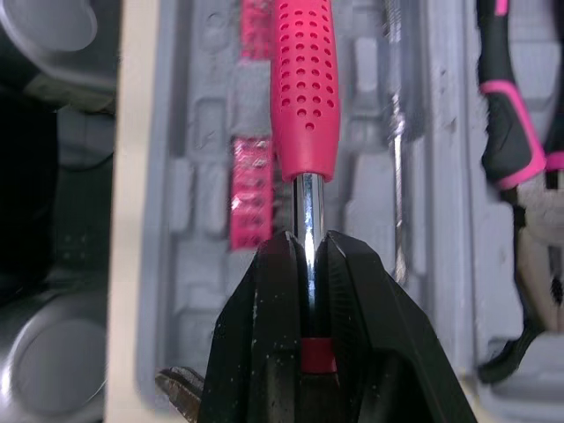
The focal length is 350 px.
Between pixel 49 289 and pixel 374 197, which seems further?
pixel 49 289

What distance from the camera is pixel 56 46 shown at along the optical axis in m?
0.226

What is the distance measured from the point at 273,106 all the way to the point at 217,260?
6.7 centimetres

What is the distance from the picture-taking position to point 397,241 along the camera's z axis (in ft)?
0.444

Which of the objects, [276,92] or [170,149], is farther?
[170,149]

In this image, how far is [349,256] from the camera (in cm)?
7.8

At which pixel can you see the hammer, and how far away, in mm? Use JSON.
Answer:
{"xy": [304, 88], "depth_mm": 102}

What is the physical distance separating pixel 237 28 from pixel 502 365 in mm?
175

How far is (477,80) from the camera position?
0.137m

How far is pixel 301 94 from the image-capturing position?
10.2 centimetres

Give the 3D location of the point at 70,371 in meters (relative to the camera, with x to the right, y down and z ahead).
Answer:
(-0.132, 0.098, 0.211)

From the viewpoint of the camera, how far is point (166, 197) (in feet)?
0.445

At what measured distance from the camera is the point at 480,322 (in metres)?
0.126

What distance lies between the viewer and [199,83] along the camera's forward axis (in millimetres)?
156

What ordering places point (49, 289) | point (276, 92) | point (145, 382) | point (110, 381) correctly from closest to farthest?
point (276, 92), point (145, 382), point (110, 381), point (49, 289)

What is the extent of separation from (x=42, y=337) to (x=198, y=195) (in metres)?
0.150

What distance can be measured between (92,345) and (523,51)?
287 mm

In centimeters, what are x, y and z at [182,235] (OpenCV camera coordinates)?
(-4.0, 0.9, 13.9)
